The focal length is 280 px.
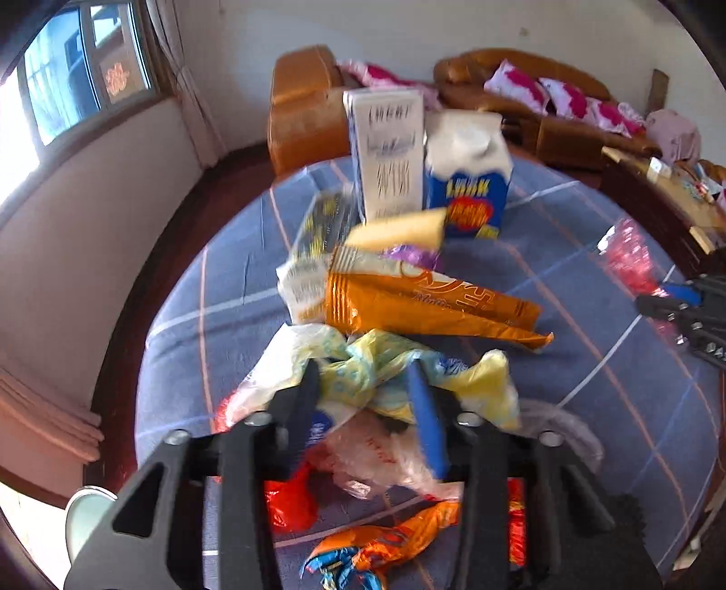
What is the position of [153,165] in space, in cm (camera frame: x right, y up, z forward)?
(-131.5, 83.1, 123.3)

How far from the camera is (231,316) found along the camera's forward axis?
0.686ft

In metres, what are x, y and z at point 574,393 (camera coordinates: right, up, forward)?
(0.143, -0.064, 0.141)

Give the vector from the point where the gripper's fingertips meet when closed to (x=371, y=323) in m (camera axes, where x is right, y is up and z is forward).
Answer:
(0.005, 0.021, 0.020)

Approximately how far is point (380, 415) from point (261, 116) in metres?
2.541

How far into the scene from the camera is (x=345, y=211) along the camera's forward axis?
0.259 meters

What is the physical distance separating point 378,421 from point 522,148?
1.931m

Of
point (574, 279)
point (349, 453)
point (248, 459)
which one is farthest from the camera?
point (574, 279)

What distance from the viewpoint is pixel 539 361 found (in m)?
0.162

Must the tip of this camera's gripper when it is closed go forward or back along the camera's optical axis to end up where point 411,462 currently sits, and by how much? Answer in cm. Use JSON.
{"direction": "back", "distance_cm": 2.5}

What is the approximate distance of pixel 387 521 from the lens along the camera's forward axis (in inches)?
4.53

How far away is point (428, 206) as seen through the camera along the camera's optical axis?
0.746ft

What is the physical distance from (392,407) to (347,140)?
0.966 meters

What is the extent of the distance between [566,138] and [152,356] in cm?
221.8

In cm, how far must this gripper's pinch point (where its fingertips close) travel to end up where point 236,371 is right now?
10.3

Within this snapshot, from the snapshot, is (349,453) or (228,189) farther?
(228,189)

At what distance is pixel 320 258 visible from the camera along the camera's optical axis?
0.200 metres

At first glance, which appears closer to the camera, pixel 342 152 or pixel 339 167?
pixel 339 167

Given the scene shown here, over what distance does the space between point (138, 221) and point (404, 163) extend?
5.320ft

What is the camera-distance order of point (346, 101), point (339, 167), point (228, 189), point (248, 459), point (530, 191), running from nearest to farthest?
point (248, 459) < point (346, 101) < point (530, 191) < point (339, 167) < point (228, 189)

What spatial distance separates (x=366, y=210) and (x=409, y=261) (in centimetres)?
7.7

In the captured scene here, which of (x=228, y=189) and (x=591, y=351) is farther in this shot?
(x=228, y=189)

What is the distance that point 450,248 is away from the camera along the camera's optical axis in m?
0.238

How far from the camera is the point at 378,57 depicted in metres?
1.666

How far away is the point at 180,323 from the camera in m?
0.205

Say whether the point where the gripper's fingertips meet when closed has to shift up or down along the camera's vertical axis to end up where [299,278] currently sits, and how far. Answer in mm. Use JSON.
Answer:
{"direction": "up", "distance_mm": 48}

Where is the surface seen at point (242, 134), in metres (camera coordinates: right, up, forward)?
(-1.053, 1.421, 1.965)
